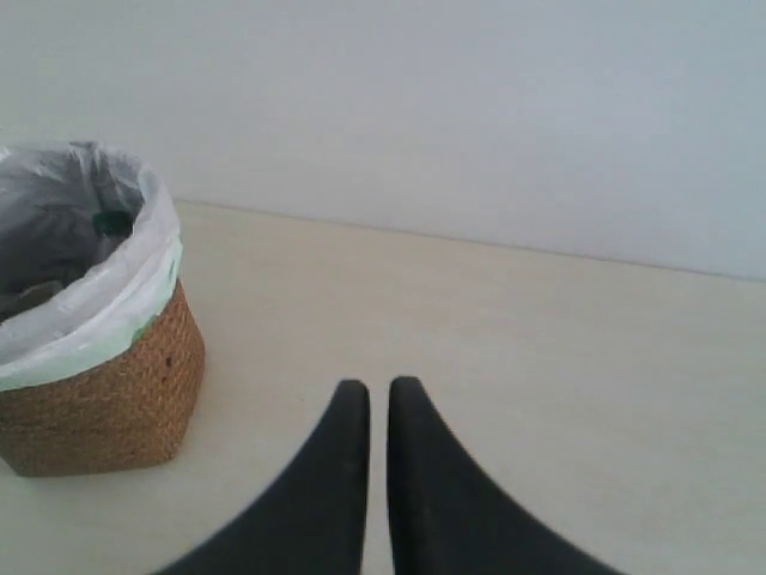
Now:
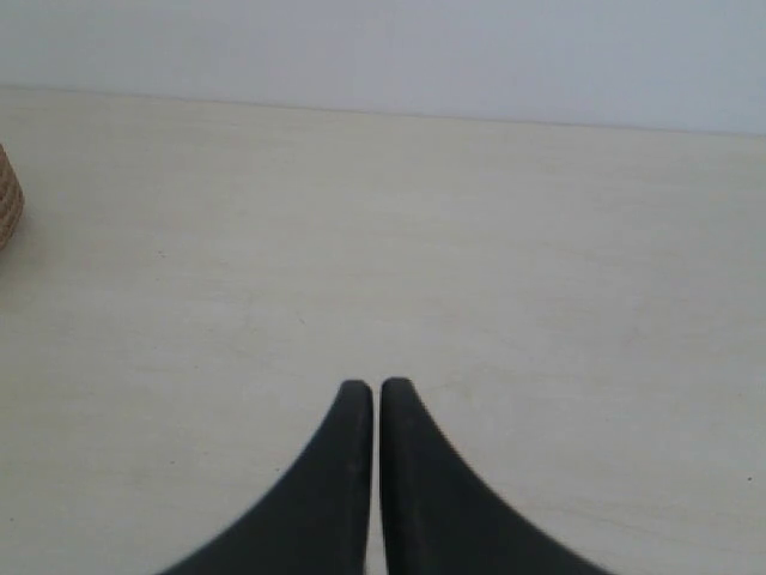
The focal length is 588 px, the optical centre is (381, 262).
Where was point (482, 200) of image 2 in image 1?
[549, 361]
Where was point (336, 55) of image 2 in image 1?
[435, 207]
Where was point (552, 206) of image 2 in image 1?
[607, 371]
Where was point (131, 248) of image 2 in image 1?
[284, 400]
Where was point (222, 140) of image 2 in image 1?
[342, 279]
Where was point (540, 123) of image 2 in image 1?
[608, 265]
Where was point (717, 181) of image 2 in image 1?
[757, 348]
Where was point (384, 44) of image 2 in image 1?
[475, 203]
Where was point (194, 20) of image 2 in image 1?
[322, 178]
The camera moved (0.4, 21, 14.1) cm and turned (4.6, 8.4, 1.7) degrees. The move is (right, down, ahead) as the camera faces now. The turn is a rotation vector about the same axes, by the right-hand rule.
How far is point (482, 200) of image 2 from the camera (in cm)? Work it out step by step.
Same point in image 1: (549, 361)
Lens distortion: small
Without the rotation = (549, 361) rotated by (-4.6, -8.4, -1.7) degrees = (464, 403)
Disparity in y = 403 - 200 = 203 px
Pixels from centre = 403 - 262 = 141 px
Depth = (focal length * move down - pixels from centre * move ahead) / disparity = (588 * 21 - 141 * 14.1) / 203 = (12348 - 1988.1) / 203 = 10359.9 / 203 = 51.0 cm
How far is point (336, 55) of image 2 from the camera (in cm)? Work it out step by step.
Same point in image 1: (435, 207)
Lens distortion: small
Without the rotation = (435, 207) rotated by (-4.6, -8.4, -1.7) degrees = (348, 254)
Disparity in y = 254 - 55 = 199 px
Pixels from centre = 254 - 262 = -8 px
Depth = (focal length * move down - pixels from centre * move ahead) / disparity = (588 * 21 - (-8) * 14.1) / 199 = (12348 - (-112.8)) / 199 = 12460.8 / 199 = 62.6 cm
